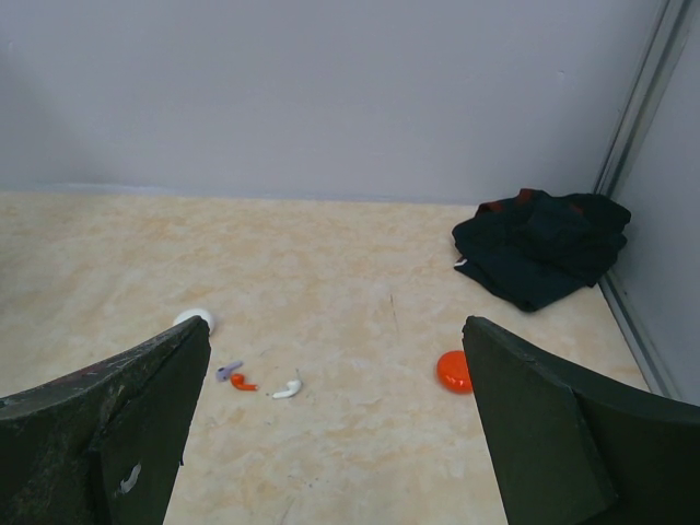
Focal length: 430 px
Question: Quick check: the dark cloth near <533, 246> wider than 100 millimetres? True or false?
Answer: true

Question: In terms of depth, which comes first from the camera: the orange disc near <453, 372> or the dark cloth near <533, 246>?
Answer: orange disc

